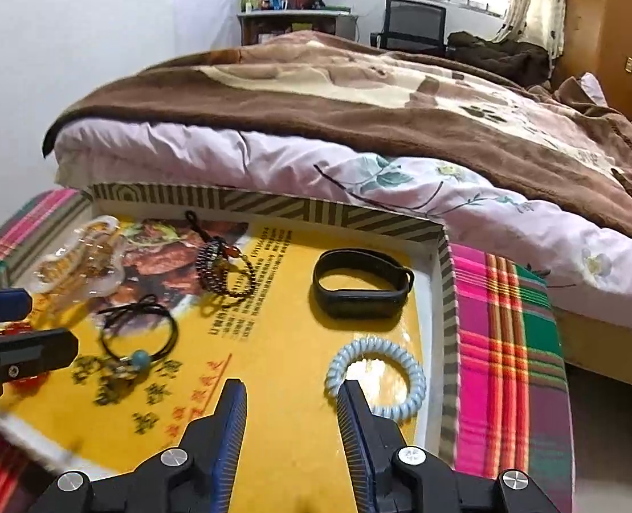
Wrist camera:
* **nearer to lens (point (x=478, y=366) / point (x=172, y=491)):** point (x=172, y=491)
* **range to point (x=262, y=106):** 67 cm
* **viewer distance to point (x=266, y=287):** 23 cm
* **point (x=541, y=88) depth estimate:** 142 cm
